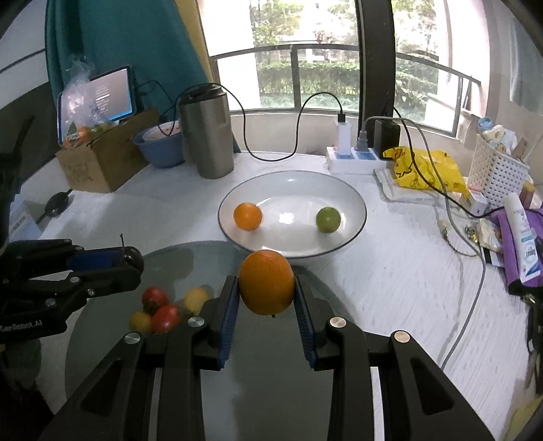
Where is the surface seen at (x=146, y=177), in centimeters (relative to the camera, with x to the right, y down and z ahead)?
(-28.4, -9.9, 42.6)

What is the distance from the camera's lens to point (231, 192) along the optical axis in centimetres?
28.7

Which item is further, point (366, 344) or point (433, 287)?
point (433, 287)

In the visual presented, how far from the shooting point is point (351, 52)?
126.5 cm

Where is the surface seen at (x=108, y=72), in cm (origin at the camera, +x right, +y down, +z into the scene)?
(-45.2, -42.1, 36.5)

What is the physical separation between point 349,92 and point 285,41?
70.3cm

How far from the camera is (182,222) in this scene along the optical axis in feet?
0.968

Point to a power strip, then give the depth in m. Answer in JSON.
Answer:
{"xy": [353, 158], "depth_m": 0.352}

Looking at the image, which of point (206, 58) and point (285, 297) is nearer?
point (285, 297)

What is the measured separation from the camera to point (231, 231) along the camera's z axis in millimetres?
242

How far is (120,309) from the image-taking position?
18.2 centimetres

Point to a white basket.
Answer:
(496, 169)

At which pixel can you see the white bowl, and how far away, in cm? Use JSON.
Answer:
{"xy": [353, 195], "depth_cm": 26.5}

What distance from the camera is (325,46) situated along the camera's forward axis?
1295 mm

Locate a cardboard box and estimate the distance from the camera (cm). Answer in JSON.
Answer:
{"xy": [104, 160], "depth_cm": 34.6}

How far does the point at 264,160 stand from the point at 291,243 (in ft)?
0.733

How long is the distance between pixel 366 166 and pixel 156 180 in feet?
1.366

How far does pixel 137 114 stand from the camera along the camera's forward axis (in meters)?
0.429

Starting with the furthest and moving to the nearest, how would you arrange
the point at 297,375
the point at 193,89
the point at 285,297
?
the point at 193,89 → the point at 297,375 → the point at 285,297

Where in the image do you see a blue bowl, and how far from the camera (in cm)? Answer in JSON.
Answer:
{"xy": [161, 148], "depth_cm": 38.8}

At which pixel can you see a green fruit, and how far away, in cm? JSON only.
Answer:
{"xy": [328, 219], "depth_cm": 23.1}

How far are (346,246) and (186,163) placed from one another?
397 mm

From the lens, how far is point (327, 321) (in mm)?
80
